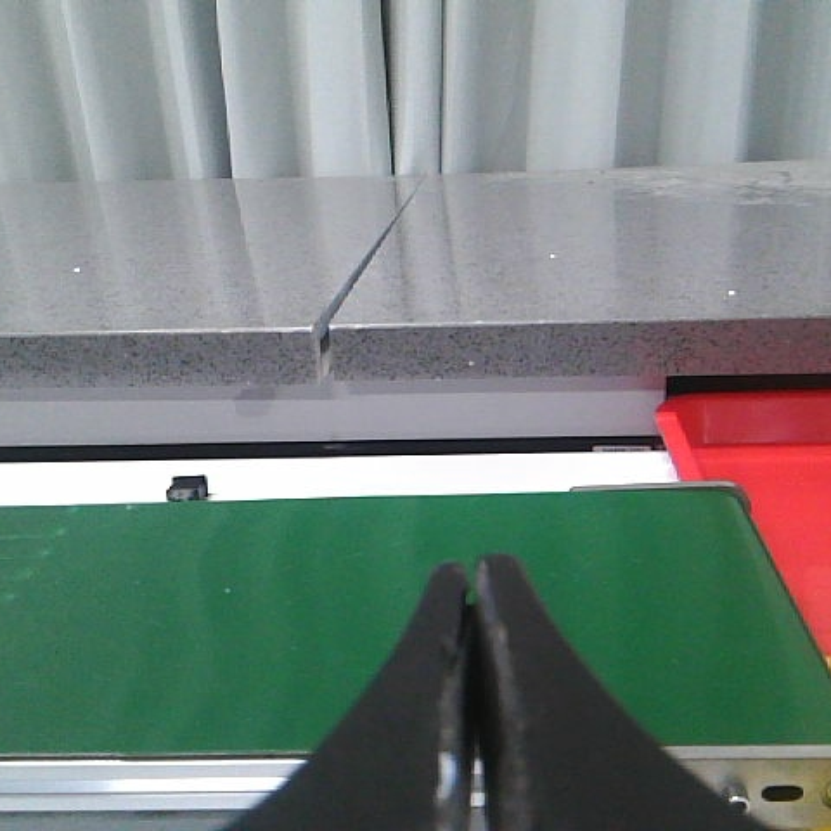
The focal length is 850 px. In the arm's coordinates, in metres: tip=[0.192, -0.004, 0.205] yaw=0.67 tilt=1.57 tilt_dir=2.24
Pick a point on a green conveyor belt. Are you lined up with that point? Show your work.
Green conveyor belt: pixel (184, 627)
Where the gripper would land if it went straight down: below the image
Error right in the image: about -0.110 m
Error up in the image: about 0.165 m
Image right, in the arm's axes = (cos(yaw), sin(yaw)) = (cos(0.67), sin(0.67)) = (0.784, 0.621)
Image up, in the arm's axes = (-sin(yaw), cos(yaw)) = (-0.621, 0.784)
Move = error right * image right + error up * image up = -0.110 * (0.784, 0.621) + 0.165 * (-0.621, 0.784) = (-0.189, 0.061) m
New position = tip + move = (0.192, -0.004) + (-0.189, 0.061) = (0.003, 0.057) m
Length of the move = sqrt((-0.189)^2 + 0.061^2) = 0.199 m
Lined up (within 0.02 m)? 0.199 >= 0.02, so no
